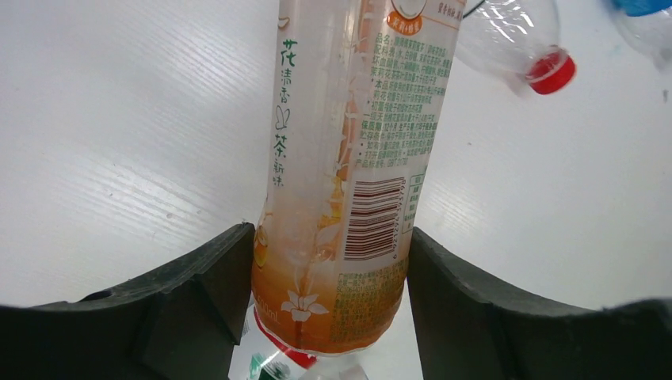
[request] Could you estimate how far the bottle at pixel (509, 33) is from the camera? A rough figure will do.
[reply] 241 millimetres.
[request] Quick one: depth of the barcode at pixel (376, 195)? A rough figure will do.
[reply] 105 millimetres.
[request] Let me know the length of the barcode at pixel (376, 195). A rough figure will do.
[reply] 26 millimetres.
[request] Give the 3D distance separating the bottle at pixel (509, 33) and the barcode at pixel (376, 195). A rough figure will do.
[reply] 208 millimetres.
